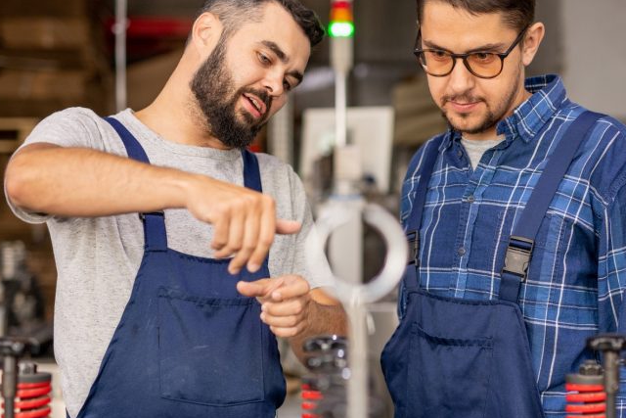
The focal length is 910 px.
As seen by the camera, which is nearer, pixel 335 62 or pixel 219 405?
pixel 219 405

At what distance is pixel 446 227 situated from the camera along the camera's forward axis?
154 centimetres

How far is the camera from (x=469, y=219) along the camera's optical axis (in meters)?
1.50

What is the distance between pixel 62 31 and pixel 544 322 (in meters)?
3.42

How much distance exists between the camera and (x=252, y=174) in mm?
1682

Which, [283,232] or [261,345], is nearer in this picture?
[283,232]

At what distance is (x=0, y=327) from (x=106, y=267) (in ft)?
5.49

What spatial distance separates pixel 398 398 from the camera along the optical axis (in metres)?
1.53

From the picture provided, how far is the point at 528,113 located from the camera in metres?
1.49

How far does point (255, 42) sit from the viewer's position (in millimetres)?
1621

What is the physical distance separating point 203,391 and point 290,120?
337cm

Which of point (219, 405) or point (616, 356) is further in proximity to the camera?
point (219, 405)

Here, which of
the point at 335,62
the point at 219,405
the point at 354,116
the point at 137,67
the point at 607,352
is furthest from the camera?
the point at 137,67

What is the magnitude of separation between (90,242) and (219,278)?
221 millimetres

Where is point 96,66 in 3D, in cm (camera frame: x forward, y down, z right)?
(444, -67, -102)

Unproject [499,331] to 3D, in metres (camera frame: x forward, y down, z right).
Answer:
(1.37, 0.19, 0.28)

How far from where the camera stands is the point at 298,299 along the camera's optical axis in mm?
1393

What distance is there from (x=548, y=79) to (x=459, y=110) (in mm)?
187

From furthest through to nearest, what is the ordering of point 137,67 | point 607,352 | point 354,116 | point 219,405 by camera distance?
point 137,67 > point 354,116 > point 219,405 > point 607,352

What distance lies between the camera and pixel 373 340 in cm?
311

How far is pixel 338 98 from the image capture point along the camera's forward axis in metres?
2.77

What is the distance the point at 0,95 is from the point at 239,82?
2.95 meters

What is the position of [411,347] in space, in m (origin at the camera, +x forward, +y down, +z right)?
(1.50, 0.23, 0.16)
